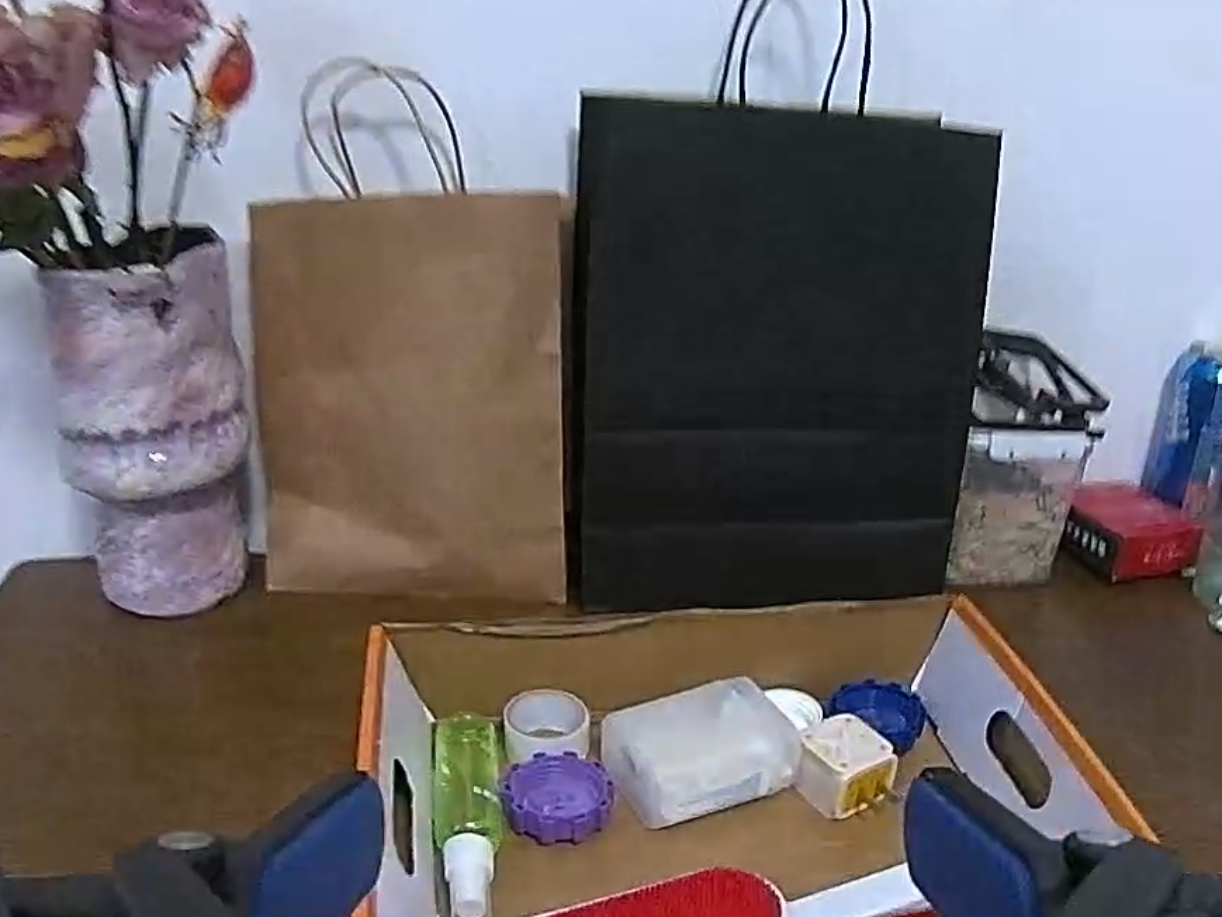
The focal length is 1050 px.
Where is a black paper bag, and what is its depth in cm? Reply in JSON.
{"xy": [779, 350], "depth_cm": 62.8}
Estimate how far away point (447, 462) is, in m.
0.664
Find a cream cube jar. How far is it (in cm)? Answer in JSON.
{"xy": [847, 765], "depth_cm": 50.4}
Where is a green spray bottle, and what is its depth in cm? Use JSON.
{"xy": [466, 772], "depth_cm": 49.8}
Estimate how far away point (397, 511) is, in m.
0.676
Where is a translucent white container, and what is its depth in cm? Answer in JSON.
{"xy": [702, 751], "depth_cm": 50.4}
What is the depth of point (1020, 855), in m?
0.109
